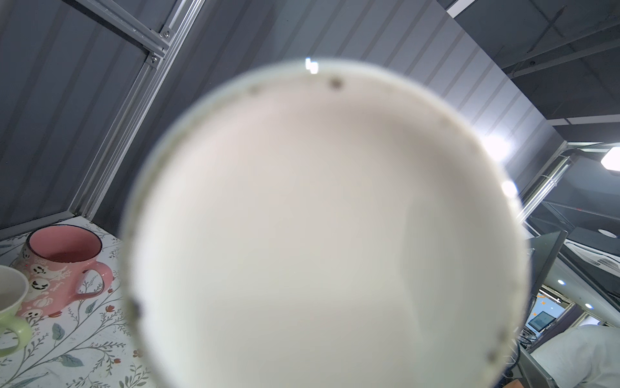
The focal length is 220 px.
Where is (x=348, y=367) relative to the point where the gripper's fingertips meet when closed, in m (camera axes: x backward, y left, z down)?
(0.028, -0.012, 0.000)

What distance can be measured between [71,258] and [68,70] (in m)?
0.308

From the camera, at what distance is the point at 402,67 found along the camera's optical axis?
1.847ft

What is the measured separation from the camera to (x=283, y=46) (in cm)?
54.2

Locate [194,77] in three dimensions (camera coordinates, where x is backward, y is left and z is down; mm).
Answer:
(-546, 289, -272)

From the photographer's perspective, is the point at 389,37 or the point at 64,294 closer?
the point at 64,294

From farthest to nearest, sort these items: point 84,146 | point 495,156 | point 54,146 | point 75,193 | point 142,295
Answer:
1. point 495,156
2. point 75,193
3. point 84,146
4. point 54,146
5. point 142,295

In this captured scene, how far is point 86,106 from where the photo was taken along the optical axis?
447 mm

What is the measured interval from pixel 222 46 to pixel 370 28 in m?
0.368

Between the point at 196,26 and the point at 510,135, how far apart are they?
876 millimetres

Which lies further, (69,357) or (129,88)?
(129,88)

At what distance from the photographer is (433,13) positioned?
0.541 metres

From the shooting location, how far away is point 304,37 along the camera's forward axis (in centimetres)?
54.0

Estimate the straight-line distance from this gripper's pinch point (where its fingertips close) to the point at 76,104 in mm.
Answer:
604

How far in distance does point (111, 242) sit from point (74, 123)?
0.897 feet

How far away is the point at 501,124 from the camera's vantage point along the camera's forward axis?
60.8cm

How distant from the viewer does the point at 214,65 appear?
54.3 cm

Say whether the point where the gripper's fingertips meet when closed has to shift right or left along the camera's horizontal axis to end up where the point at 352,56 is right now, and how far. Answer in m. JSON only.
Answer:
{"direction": "right", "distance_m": 0.108}

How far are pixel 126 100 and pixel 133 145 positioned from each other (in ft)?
0.350

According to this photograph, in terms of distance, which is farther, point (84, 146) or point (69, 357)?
point (84, 146)

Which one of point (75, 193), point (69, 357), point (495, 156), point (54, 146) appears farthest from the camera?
point (495, 156)

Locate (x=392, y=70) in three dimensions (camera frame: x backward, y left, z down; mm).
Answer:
(-563, -216, -300)

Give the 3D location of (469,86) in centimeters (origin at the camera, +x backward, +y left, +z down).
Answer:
(-58.1, -42.8, -26.8)

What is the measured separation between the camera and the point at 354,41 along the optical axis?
0.546 meters

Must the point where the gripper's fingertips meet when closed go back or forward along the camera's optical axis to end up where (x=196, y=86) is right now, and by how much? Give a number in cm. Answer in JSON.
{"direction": "forward", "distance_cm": 45.6}

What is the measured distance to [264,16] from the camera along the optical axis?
0.526 m

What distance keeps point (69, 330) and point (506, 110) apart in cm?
107.5
